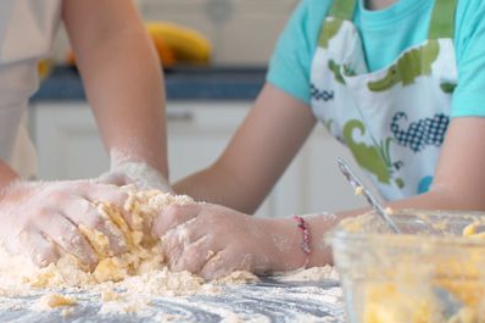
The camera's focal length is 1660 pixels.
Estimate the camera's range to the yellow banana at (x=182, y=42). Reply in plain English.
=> It's roughly 2.73 m from the lens.
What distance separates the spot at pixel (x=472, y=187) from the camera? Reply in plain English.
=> Approximately 1.36 m.
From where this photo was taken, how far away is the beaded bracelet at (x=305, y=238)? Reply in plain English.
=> About 1.28 m.
